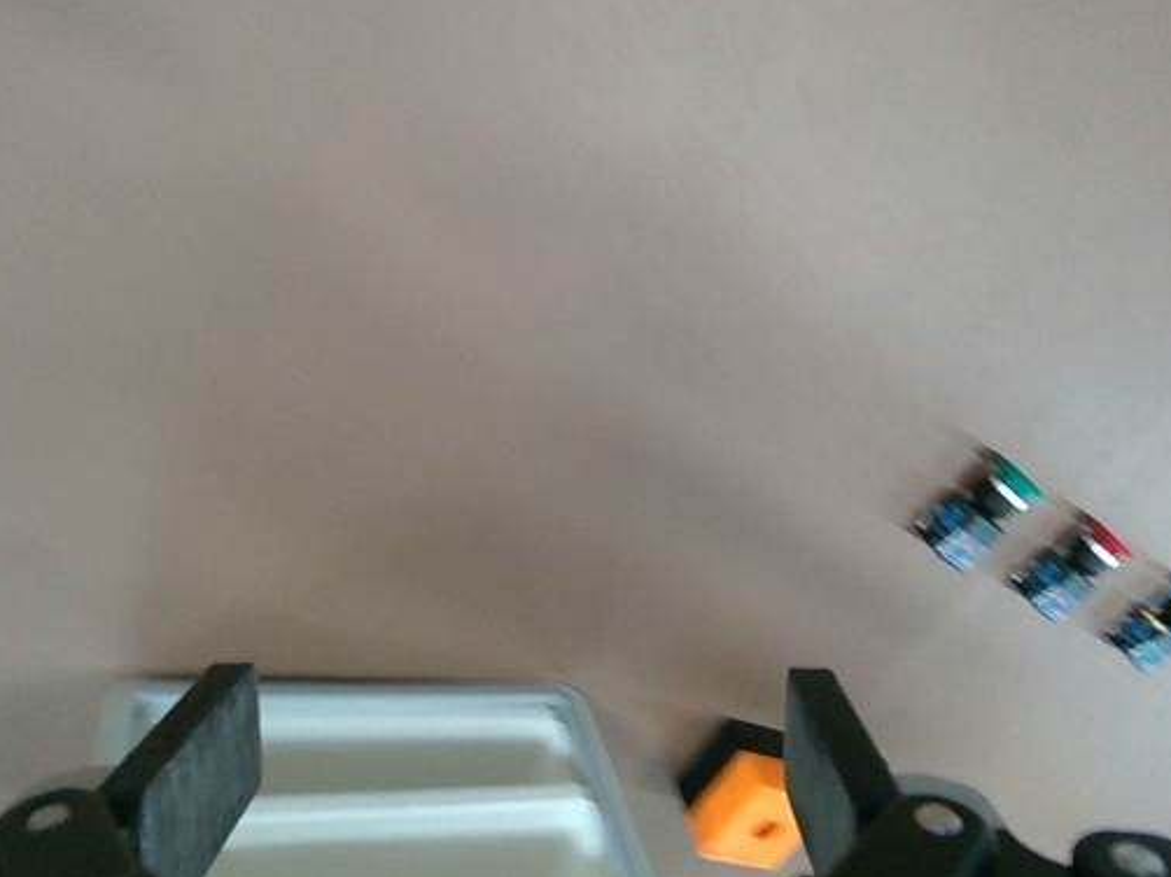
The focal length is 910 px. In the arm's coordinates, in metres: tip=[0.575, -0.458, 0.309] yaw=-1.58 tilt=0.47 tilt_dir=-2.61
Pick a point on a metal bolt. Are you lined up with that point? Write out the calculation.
Metal bolt: pixel (1134, 857)
Going straight down, the gripper lands at: (389, 212)
Error right in the picture ≈ 0.053 m
Error up in the picture ≈ 0.041 m (measured in the arm's xy plane; from this camera angle, the point appears below the landing spot)
Picture right, in the arm's axes = (cos(yaw), sin(yaw)) = (cos(-1.58), sin(-1.58)) = (-0.009, -1.000)
Picture up, in the arm's axes = (-sin(yaw), cos(yaw)) = (1.000, -0.009)
Move = error right × picture right + error up × picture up = 0.053 × (-0.009, -1.000) + 0.041 × (1.000, -0.009) = (0.041, -0.053) m
Goal = tip + move = (0.575, -0.458) + (0.041, -0.053) = (0.616, -0.511) m
Distance to move = √(0.041² + (-0.053)²) = 0.067 m
Lined up (within 0.02 m)? 0.067 ≥ 0.02, so no
